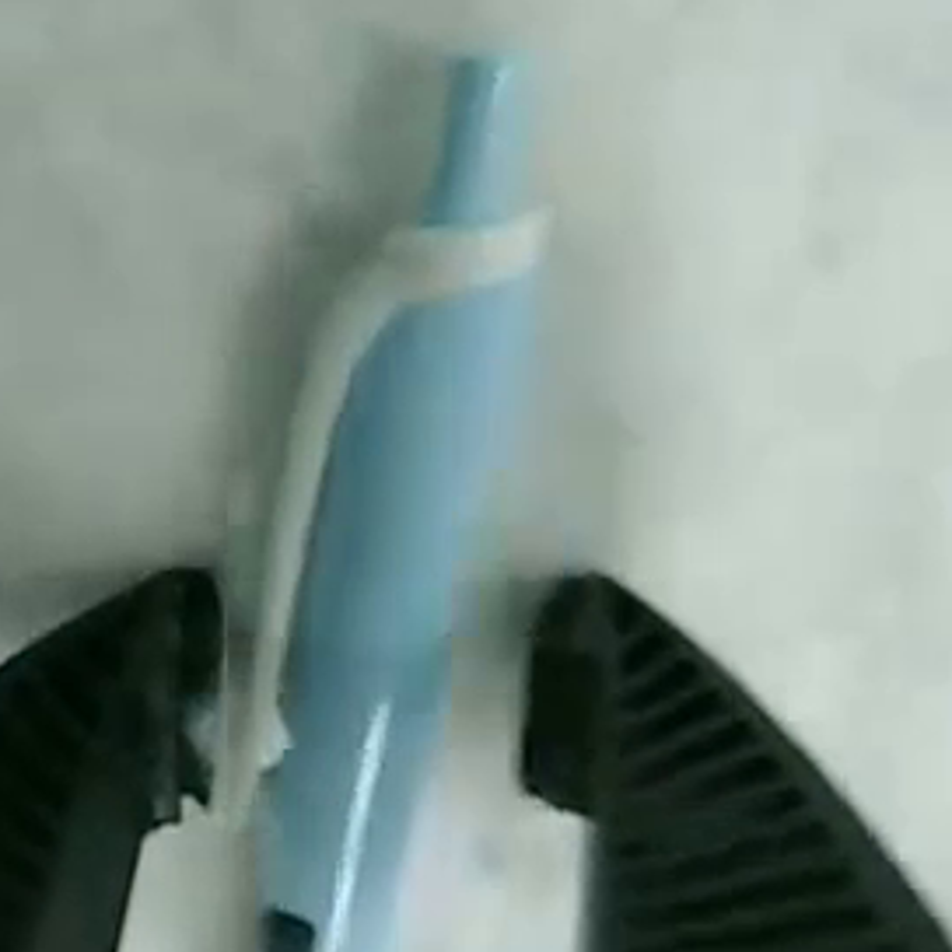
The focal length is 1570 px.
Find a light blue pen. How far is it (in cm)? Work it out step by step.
Position in the image: (404, 421)
Endpoints: (253, 635), (444, 678)
Size in the image = sqrt((444 - 253)^2 + (678 - 635)^2) = 196 px
Real size: about 1.8 cm
Distance = focal length * real size / size in the image = 1570 * 1.8 / 196 = 14.4 cm
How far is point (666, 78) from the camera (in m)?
0.13
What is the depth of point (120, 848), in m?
0.12
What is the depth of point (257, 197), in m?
0.13
